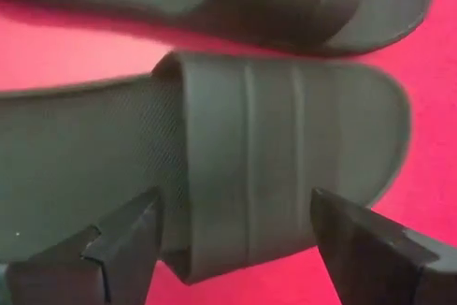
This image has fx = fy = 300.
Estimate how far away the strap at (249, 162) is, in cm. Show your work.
True size ≈ 8.7 cm
Edge pixels: (245, 59), (253, 264)
Size in pixels = √((253 - 245)² + (264 - 59)²) = 205 px
Depth = focal length · true size / size in pixels = 300 · 8.7 / 205 = 12.7 cm
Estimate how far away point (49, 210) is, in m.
0.14
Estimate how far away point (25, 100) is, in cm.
13.6
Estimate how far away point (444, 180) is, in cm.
21.3
